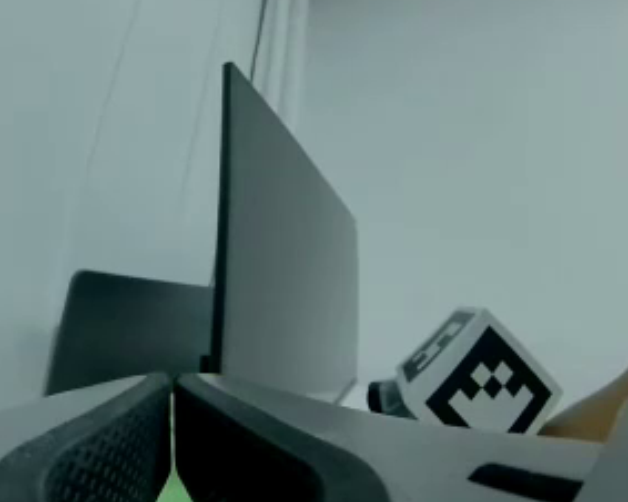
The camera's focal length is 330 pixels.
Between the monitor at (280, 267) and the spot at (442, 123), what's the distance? roughly 51.3 inches
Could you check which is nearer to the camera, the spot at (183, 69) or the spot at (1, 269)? The spot at (1, 269), by the look of it.
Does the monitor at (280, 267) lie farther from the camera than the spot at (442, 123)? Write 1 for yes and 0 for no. 0
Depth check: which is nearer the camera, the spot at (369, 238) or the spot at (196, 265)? The spot at (196, 265) is nearer.
